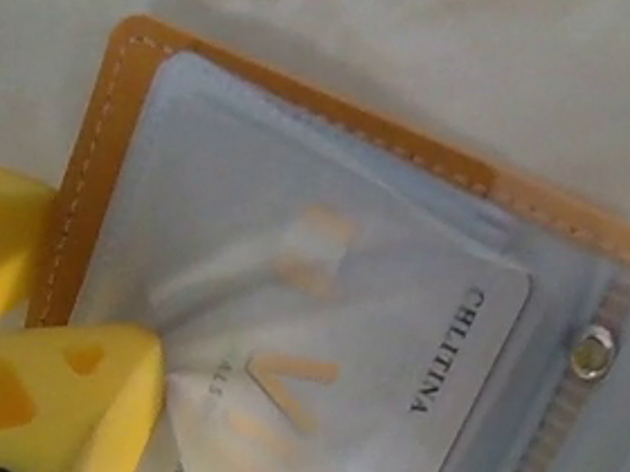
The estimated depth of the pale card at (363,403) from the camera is 11.6cm.
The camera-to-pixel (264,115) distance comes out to 12.6cm.
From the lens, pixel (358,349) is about 11.6cm away.
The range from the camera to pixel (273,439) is 12.3cm.
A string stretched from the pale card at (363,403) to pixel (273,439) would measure 1.5cm.
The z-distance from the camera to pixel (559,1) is 11.0cm.
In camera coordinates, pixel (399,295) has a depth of 11.3cm.
